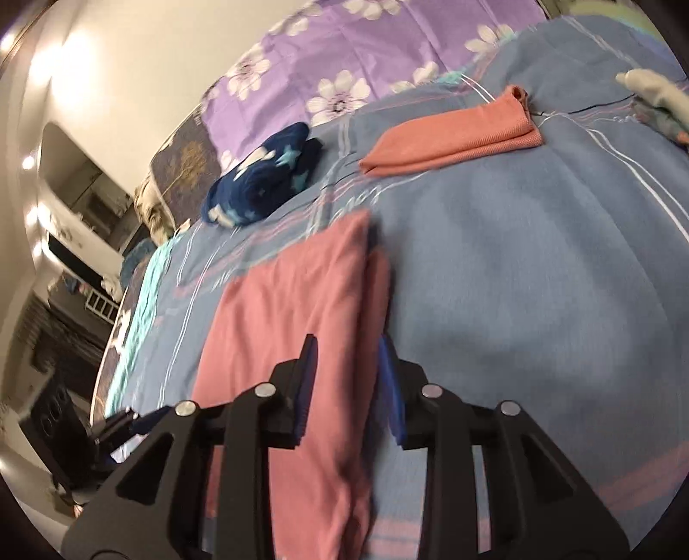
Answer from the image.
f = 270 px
Is the surface at (380, 160) more distant from the camera than 50 centimeters? Reply YES or NO. Answer: NO
For this image, determine the depth of the surface at (503, 397). Answer: 10 centimeters
The surface at (436, 102) — depth? Answer: 44 centimeters
